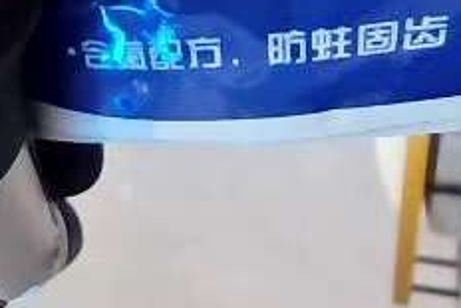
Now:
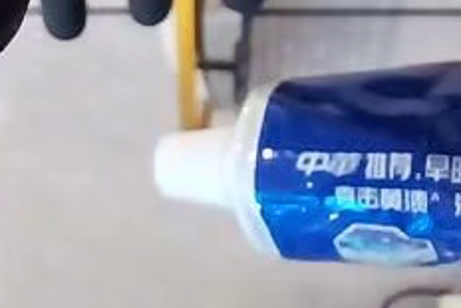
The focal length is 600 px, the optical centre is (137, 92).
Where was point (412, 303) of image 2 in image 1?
out of view
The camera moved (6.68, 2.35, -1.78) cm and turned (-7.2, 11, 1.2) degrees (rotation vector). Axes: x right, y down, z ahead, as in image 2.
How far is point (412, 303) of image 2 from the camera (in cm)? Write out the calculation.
Match in image 1: out of view, so can't triangulate
Depth ~ 82.3 cm
